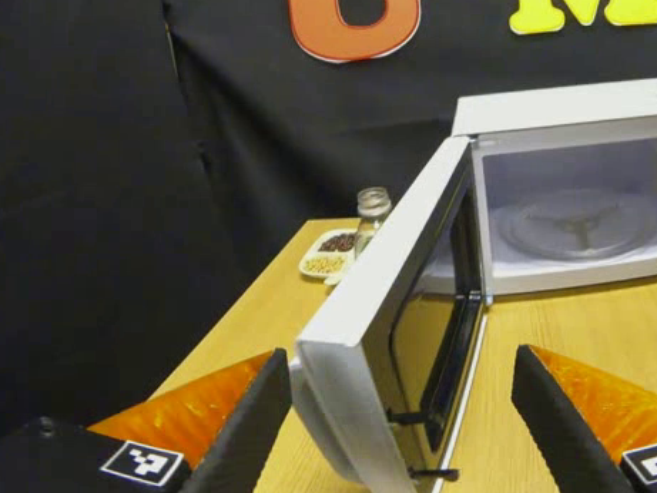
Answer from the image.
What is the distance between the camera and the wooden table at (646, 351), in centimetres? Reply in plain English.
Looks like 36.0cm.
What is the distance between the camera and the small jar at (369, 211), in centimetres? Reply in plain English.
Looks like 37.8cm.
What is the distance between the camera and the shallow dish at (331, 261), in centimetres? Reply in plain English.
Looks like 66.7cm.
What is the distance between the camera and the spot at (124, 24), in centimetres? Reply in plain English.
Looks like 69.4cm.
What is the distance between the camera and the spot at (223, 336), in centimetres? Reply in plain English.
Looks like 54.8cm.
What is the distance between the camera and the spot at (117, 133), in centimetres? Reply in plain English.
Looks like 74.7cm.
